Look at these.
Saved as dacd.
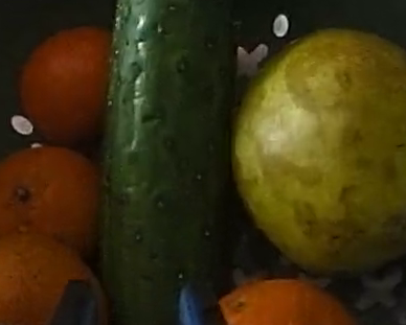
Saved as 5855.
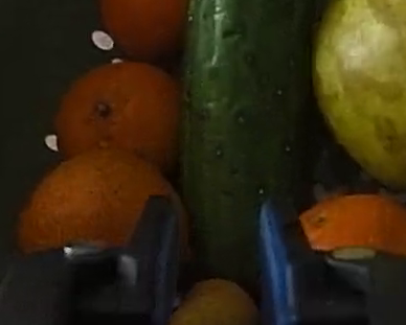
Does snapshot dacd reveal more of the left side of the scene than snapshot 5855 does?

no

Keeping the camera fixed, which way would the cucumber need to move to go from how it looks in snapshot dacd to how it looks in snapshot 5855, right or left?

right

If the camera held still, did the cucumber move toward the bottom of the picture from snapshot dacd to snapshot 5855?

no

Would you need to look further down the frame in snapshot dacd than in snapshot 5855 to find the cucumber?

yes

